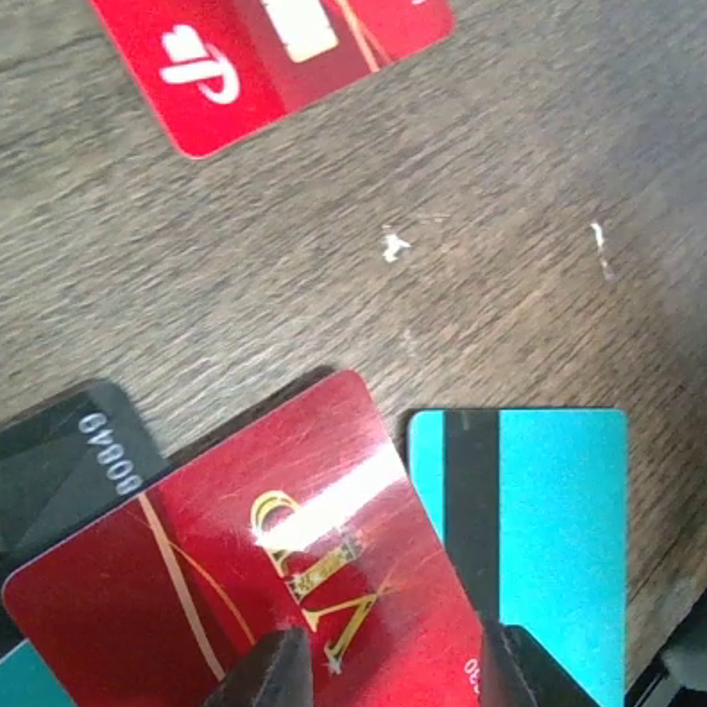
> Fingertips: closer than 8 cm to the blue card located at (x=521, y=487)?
yes
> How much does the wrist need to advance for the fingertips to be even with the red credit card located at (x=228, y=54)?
roughly 0.033 m
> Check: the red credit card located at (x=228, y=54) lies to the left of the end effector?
yes
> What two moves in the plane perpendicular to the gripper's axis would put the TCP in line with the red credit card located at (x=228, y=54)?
0.023 m left and 0.076 m up
